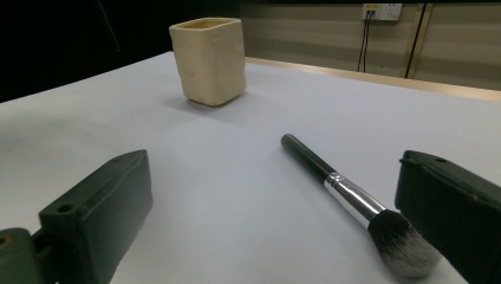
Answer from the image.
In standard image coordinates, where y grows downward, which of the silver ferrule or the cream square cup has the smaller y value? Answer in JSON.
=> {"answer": "the cream square cup"}
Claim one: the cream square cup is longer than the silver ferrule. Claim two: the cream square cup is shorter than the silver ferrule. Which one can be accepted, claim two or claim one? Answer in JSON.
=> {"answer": "claim one"}
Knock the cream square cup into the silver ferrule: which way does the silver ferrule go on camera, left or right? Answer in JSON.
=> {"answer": "right"}
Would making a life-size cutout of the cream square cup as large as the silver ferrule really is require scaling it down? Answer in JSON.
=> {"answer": "yes"}
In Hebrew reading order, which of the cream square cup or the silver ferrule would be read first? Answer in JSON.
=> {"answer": "the silver ferrule"}
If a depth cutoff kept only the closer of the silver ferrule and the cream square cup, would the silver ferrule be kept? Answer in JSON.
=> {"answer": "yes"}
